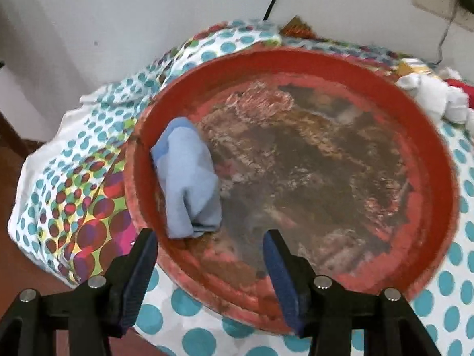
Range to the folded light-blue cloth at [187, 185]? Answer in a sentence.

The estimated depth of the folded light-blue cloth at [187, 185] from the camera is 17.0 cm.

